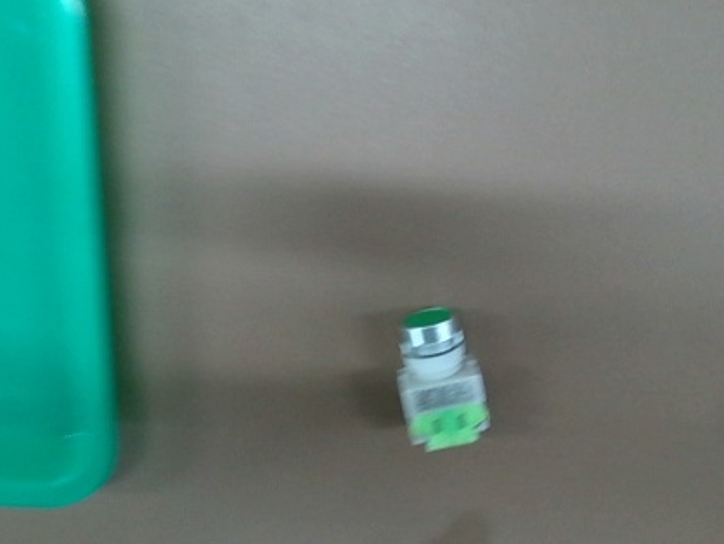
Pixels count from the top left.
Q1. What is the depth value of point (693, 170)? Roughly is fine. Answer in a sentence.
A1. The z-distance from the camera to point (693, 170) is 12 inches.

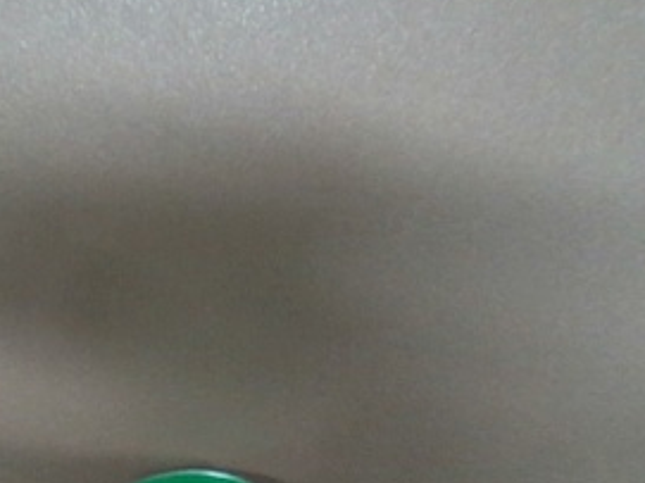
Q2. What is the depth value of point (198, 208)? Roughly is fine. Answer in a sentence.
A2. The z-distance from the camera to point (198, 208) is 6 inches.

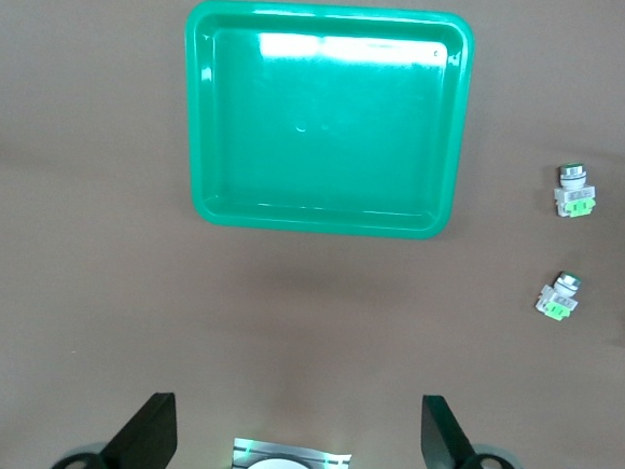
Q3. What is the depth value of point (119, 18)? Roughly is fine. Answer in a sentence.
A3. The z-distance from the camera to point (119, 18) is 20 inches.

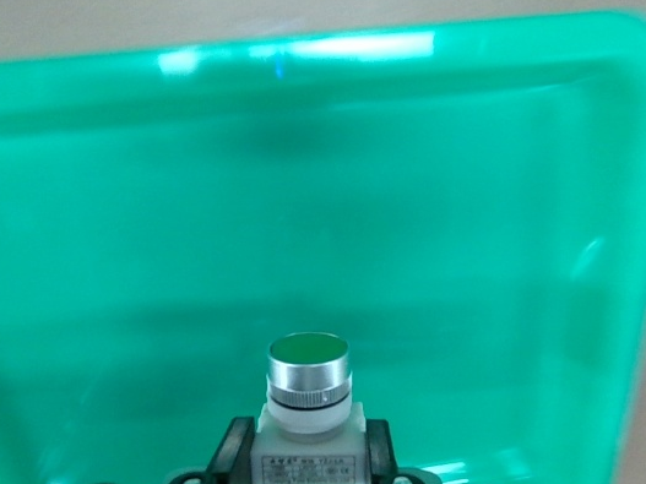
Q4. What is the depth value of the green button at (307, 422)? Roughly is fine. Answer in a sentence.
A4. The z-distance from the camera to the green button at (307, 422) is 6 inches.

